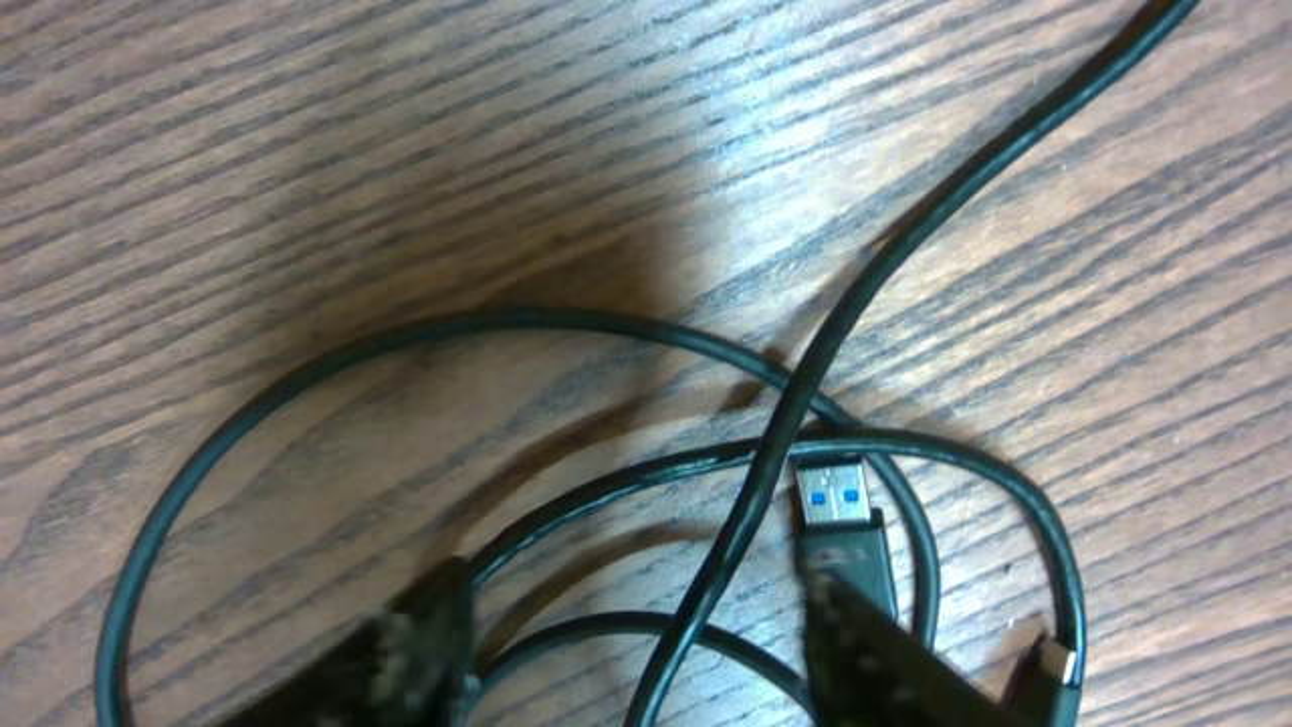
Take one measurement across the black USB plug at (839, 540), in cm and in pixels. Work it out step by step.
Real span: about 1.6 cm
Edge pixels: (800, 544), (885, 537)
Span in pixels = sqrt((885 - 800)^2 + (544 - 537)^2) = 85 px
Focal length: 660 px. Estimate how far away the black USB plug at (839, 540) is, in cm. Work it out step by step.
Distance = focal length * real span / span in pixels = 660 * 1.6 / 85 = 12.4 cm
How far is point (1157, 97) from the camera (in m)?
0.112
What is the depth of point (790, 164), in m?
0.113
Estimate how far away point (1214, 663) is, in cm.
14.5
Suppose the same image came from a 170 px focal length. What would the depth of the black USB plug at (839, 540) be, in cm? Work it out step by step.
Distance = focal length * real span / span in pixels = 170 * 1.6 / 85 = 3.2 cm
